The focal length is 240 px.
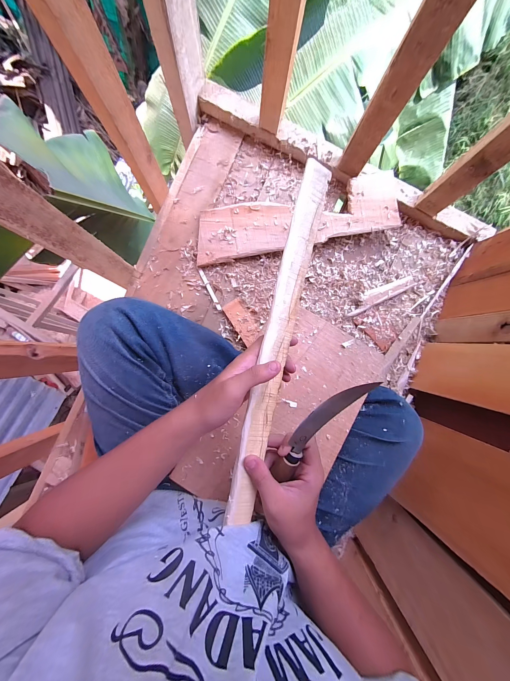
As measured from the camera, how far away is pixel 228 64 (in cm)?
98.4

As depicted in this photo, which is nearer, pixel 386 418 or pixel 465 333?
pixel 386 418

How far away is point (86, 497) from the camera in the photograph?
0.240 metres

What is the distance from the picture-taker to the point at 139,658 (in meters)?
0.147

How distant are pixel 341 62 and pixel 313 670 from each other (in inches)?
63.43

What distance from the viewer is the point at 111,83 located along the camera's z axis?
1.061 ft

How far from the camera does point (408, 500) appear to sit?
443 mm

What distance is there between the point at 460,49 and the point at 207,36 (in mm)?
1044

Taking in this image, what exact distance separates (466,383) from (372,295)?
0.253m

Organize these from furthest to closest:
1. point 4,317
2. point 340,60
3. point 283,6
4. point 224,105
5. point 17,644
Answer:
point 4,317 → point 340,60 → point 224,105 → point 283,6 → point 17,644

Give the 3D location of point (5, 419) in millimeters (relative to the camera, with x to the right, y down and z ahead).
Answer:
(-1327, 420, 1279)

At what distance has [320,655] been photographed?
0.696ft

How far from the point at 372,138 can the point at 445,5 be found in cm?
17.4

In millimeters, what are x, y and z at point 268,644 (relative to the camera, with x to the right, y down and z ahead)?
(12, 260, 206)

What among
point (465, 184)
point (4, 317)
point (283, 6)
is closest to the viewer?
point (283, 6)

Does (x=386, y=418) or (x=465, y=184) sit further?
(x=465, y=184)

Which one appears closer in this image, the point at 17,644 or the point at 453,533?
the point at 17,644

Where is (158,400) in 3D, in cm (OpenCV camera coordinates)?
(-13.5, 8.4, 33.6)

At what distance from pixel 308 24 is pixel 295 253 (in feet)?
4.442

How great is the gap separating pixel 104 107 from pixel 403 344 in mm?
690

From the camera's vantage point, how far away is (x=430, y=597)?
1.224 ft

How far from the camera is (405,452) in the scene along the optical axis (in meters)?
0.391

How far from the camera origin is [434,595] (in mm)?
370
